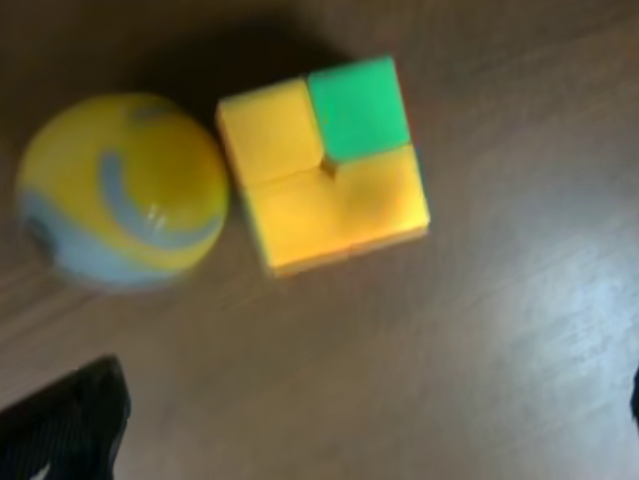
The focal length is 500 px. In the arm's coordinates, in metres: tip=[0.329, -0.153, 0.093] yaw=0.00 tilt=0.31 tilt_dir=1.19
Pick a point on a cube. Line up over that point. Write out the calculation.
Cube: at (327, 158)
Where the gripper would land: (338, 255)
Gap right in the picture: about -0.006 m
Gap up in the picture: about 0.041 m
Picture right, in the arm's axes = (cos(yaw), sin(yaw)) = (cos(0.00), sin(0.00)) = (1.000, 0.000)
Picture up, in the arm's axes = (-sin(yaw), cos(yaw)) = (0.000, 1.000)
Move = gap right * picture right + gap up * picture up = -0.006 * (1.000, 0.000) + 0.041 * (0.000, 1.000) = (-0.006, 0.041) m
Target = tip + move = (0.329, -0.153) + (-0.006, 0.041) = (0.323, -0.112) m
Length of the move = sqrt((-0.006)^2 + 0.041^2) = 0.041 m
Lined up before the move (within 0.02 m)? 0.041 >= 0.02, so no
